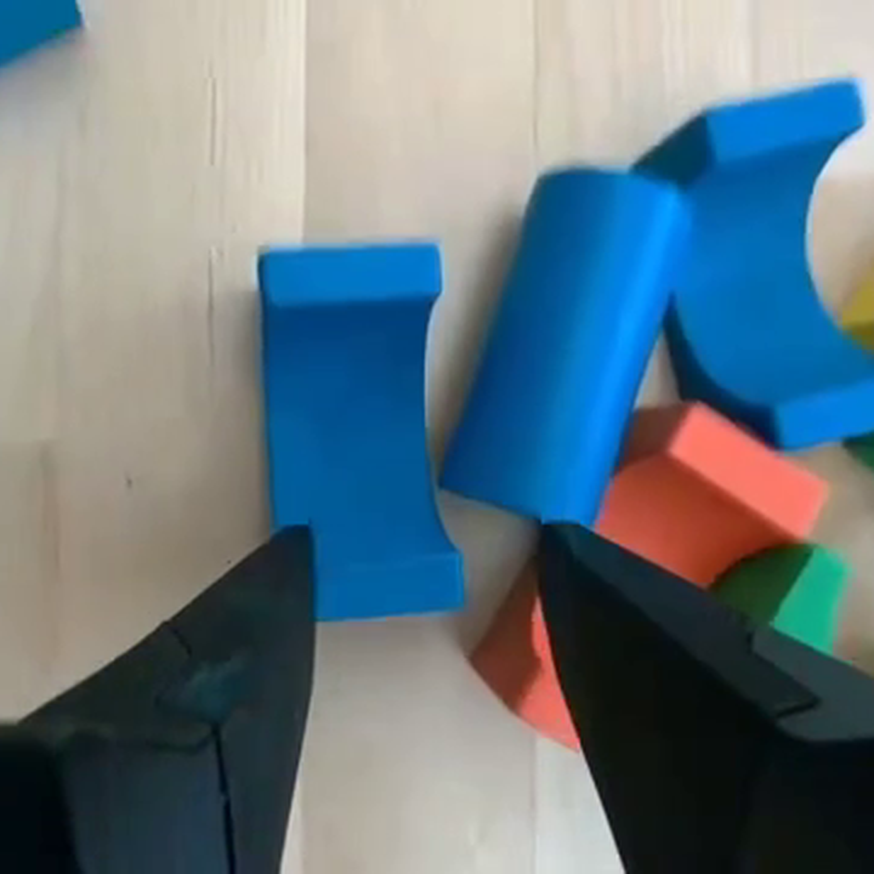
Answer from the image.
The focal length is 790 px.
<question>What forward advance puts the fingertips level with the blue arch block at pixel (353,423) (m)?</question>
<answer>0.037 m</answer>
<question>What lateral offset do the fingertips have to make up to be aligned with the blue arch block at pixel (353,423) (m)?</question>
<answer>0.008 m left</answer>
<question>Tell me the up/down offset of the blue arch block at pixel (353,423) relative to the end effector's line of sight in the wrist image. [m]</question>
<answer>0.009 m up</answer>
